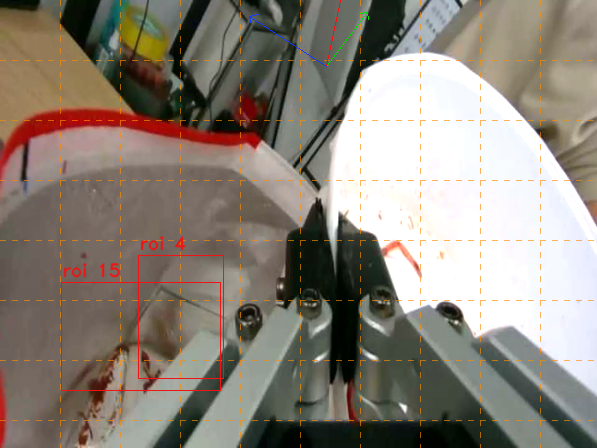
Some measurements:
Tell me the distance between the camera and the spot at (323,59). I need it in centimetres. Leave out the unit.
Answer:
155.6
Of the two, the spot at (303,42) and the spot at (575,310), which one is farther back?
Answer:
spot at (303,42)
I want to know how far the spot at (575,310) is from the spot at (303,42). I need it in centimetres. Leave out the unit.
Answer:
251.1
